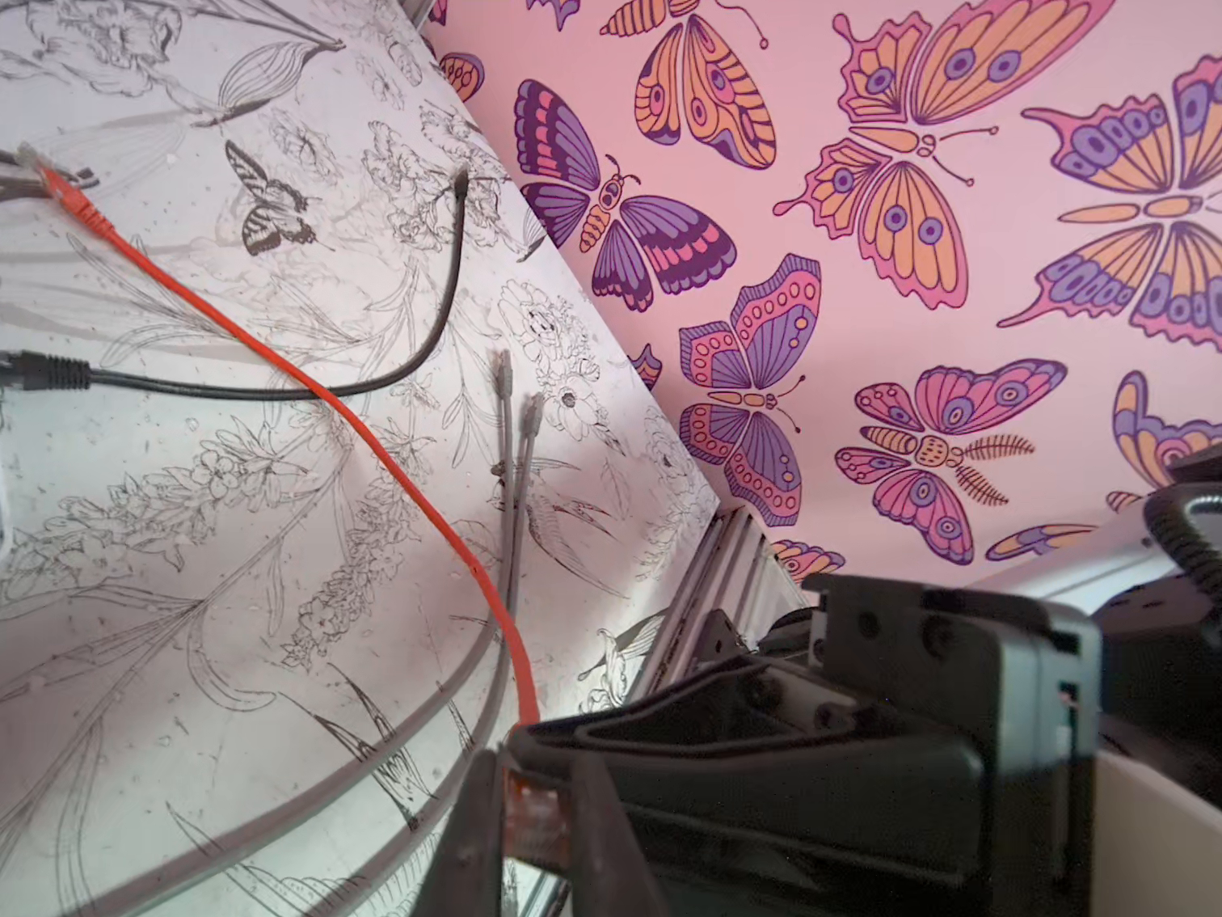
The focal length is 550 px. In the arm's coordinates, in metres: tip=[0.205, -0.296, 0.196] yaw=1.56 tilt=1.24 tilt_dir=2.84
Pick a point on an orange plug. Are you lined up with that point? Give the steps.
Orange plug: pixel (530, 819)
Where the gripper would land, going straight down: (518, 792)
Offset right in the picture ≈ 0.003 m
Offset up in the picture ≈ -0.004 m
Picture right, in the arm's axes = (cos(yaw), sin(yaw)) = (cos(1.56), sin(1.56)) = (0.011, 1.000)
Picture up, in the arm's axes = (-sin(yaw), cos(yaw)) = (-1.000, 0.011)
Move = offset right · picture right + offset up · picture up = 0.003 · (0.011, 1.000) + (-0.004) · (-1.000, 0.011) = (0.004, 0.003) m
Goal = tip + move = (0.205, -0.296) + (0.004, 0.003) = (0.209, -0.293) m
Length of the move = √(0.004² + 0.003²) = 0.005 m
Lined up (within 0.02 m)? 0.005 < 0.02, so yes
